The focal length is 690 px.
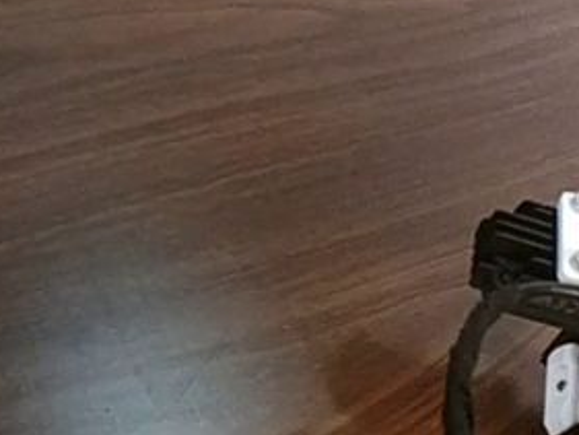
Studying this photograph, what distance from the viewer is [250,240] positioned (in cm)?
31.2

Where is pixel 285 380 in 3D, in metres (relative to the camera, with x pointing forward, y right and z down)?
(0.287, -0.001, 0.068)

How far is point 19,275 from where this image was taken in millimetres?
265

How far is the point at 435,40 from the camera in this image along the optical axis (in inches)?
16.80

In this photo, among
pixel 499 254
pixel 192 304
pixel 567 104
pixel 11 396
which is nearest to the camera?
pixel 499 254

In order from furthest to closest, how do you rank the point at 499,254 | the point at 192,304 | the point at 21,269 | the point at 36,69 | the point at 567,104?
the point at 567,104
the point at 36,69
the point at 192,304
the point at 21,269
the point at 499,254

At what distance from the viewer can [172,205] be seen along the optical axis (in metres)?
0.31

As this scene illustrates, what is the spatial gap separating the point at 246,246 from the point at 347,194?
0.207 ft

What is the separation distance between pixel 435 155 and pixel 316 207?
87mm

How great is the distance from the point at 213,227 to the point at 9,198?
0.298ft

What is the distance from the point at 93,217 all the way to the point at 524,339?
0.732ft

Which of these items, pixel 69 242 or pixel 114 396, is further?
pixel 69 242

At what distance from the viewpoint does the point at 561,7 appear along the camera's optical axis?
1.674ft

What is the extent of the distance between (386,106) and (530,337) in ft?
0.48

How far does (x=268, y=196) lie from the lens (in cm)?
32.6

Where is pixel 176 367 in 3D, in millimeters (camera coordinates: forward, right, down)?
(272, -45, 61)

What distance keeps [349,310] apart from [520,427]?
0.11 meters

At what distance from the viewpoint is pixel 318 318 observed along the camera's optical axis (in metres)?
0.31

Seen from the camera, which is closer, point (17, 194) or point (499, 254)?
point (499, 254)

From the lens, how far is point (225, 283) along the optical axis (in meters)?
0.30

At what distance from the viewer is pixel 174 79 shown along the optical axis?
0.34 m

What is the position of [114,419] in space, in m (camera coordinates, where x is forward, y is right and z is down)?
(0.254, -0.067, 0.078)

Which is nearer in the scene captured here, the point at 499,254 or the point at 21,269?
the point at 499,254
